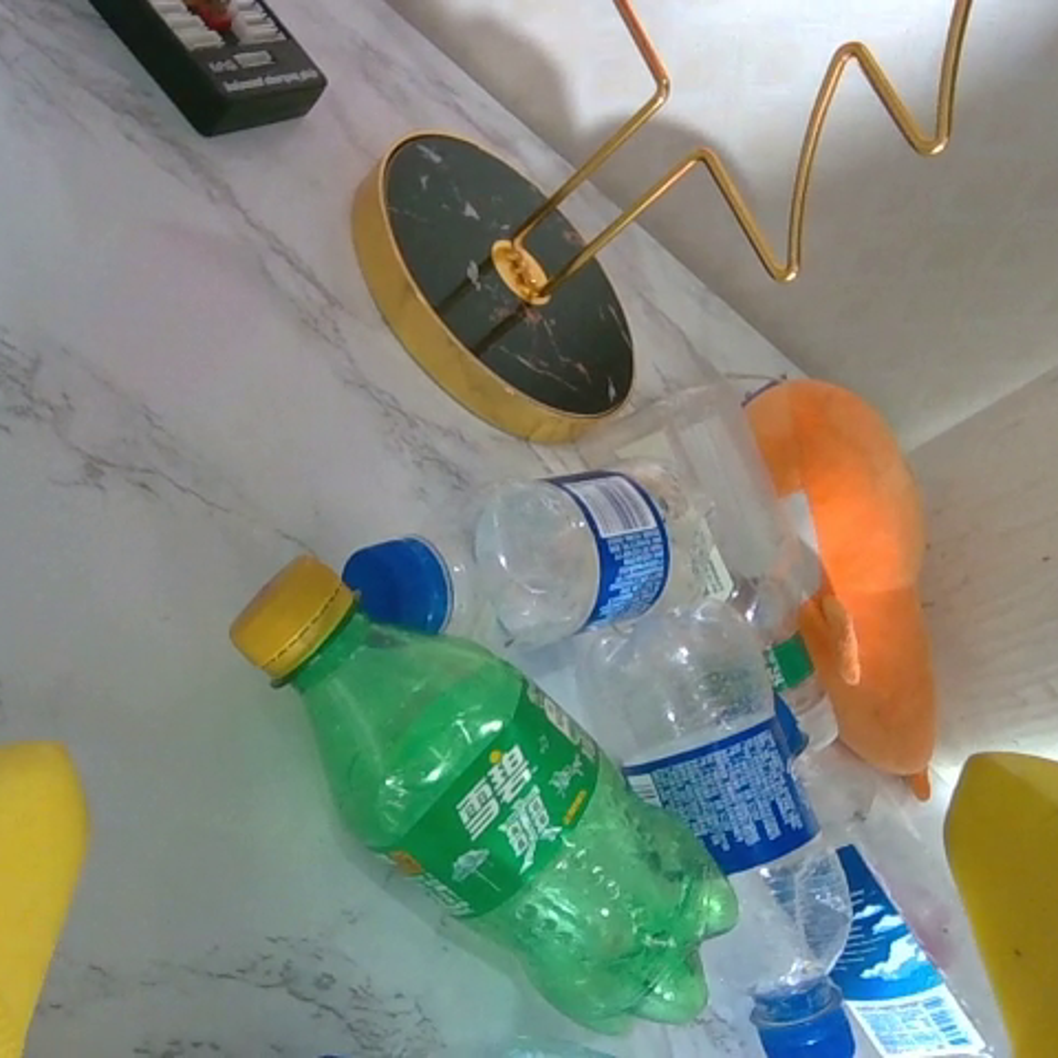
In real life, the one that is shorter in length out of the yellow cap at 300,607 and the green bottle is the yellow cap.
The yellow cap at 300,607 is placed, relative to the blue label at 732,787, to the left in this shot.
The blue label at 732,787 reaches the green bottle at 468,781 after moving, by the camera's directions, 0.08 meters to the left, 0.02 meters up and 0.07 meters back.
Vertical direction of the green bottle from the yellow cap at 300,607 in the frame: down
